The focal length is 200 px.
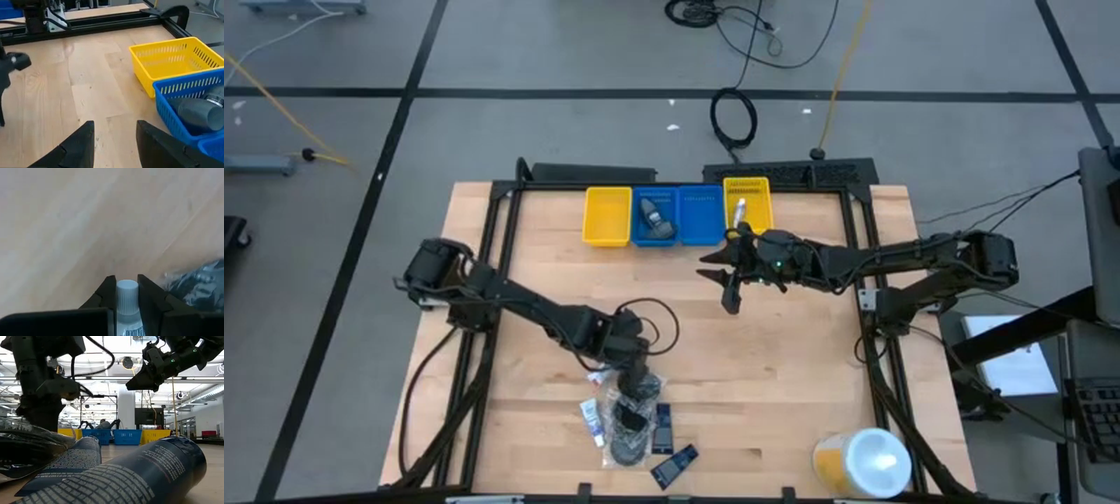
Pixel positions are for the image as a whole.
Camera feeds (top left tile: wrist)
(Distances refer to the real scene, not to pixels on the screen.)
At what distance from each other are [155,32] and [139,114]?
310 mm

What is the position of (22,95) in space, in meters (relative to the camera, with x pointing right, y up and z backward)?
(-0.177, -0.023, -0.373)

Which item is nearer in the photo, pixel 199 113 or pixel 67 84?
pixel 199 113

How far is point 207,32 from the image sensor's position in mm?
2461

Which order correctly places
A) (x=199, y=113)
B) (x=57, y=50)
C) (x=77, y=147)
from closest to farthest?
(x=77, y=147), (x=199, y=113), (x=57, y=50)

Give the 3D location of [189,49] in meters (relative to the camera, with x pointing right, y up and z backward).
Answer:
(0.166, 0.073, -0.445)

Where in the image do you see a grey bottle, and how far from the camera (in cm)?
(207, 112), 23.8 cm

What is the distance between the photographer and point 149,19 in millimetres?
601

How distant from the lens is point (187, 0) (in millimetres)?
3220

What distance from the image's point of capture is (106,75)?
16.81 inches

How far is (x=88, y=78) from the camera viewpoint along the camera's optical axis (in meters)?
0.417

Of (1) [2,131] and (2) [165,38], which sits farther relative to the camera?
(2) [165,38]

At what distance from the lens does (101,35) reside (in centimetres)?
56.0

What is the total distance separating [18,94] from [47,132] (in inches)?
4.64

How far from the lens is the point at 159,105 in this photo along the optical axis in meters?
0.320

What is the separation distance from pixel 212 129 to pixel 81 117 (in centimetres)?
19.7

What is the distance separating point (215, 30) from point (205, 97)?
2.514 meters

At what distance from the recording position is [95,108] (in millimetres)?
353
